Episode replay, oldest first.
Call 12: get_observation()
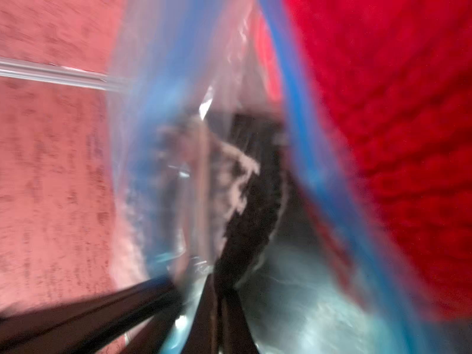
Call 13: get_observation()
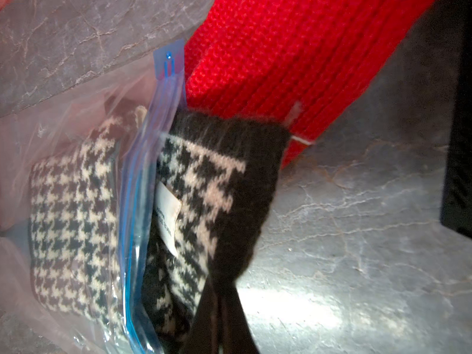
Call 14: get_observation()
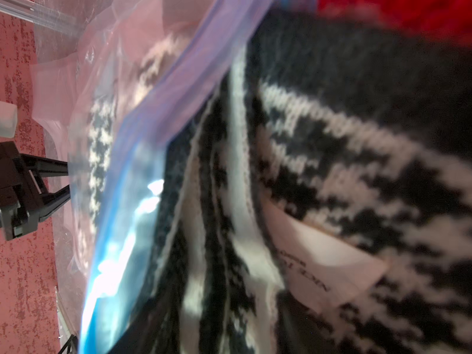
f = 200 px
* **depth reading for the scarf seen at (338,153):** 0.069 m.
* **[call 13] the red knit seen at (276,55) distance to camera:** 0.118 m.
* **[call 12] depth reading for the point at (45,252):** 0.540 m.
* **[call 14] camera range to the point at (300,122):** 0.070 m.
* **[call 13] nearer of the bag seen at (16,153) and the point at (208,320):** The point at (208,320).
